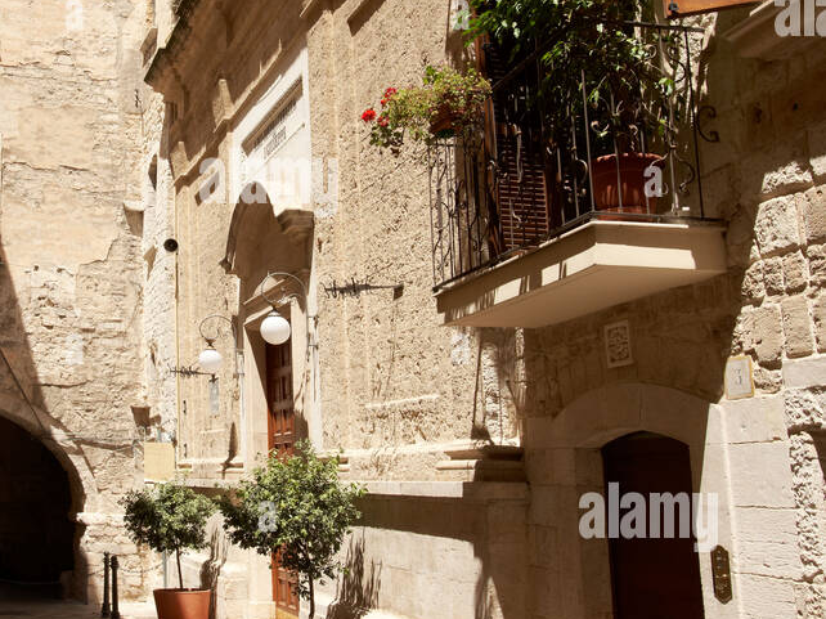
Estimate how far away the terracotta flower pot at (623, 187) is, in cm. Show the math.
Edge pixels: (591, 183), (663, 183)
True span: about 29.6 cm
Span in pixels = 663 - 591 = 72 px
Focal length: about 1150 px
Depth = focal length * true span / span in pixels = 1150 * 29.6 / 72 = 472.8 cm
